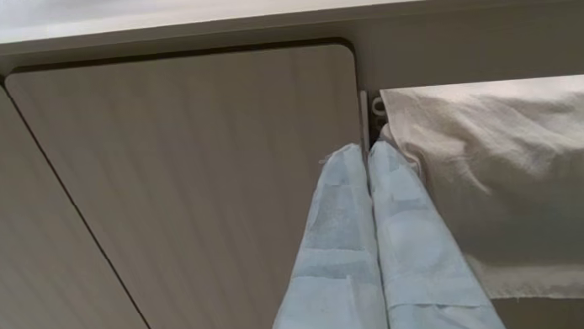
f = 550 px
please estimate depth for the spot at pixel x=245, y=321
Around 944 mm.
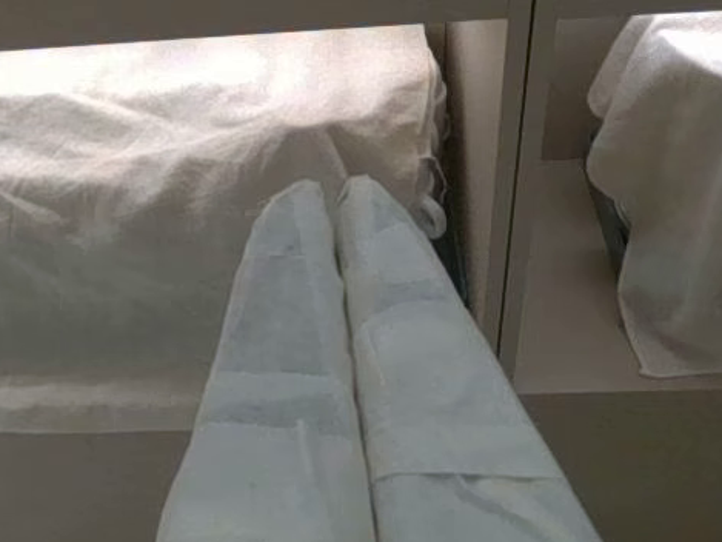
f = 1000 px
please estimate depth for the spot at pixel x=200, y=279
Around 920 mm.
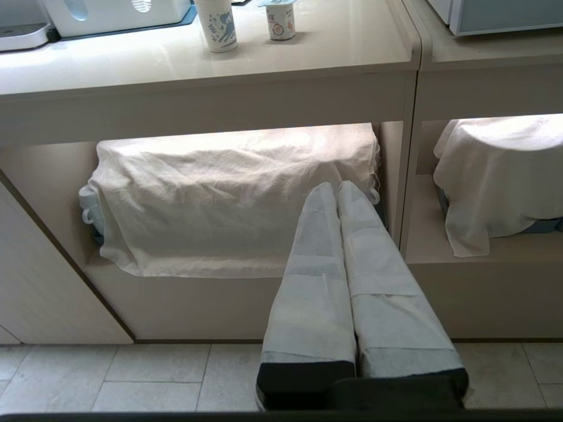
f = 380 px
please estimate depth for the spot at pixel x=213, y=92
Around 634 mm.
